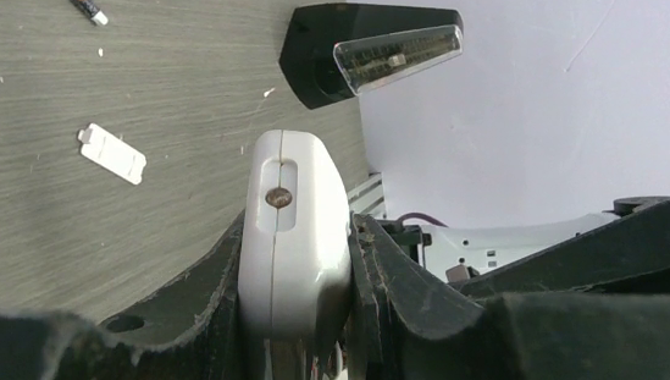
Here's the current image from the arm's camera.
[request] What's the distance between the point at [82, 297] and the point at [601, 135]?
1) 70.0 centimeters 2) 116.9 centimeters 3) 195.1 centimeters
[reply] 1
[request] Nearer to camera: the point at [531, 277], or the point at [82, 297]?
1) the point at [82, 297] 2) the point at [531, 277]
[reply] 2
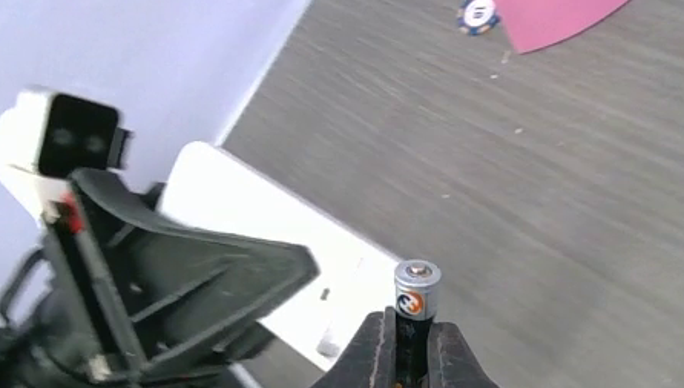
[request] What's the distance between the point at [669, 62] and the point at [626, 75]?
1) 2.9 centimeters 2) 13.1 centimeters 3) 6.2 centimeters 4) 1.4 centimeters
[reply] 1
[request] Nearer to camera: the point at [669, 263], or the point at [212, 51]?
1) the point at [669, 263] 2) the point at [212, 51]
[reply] 1
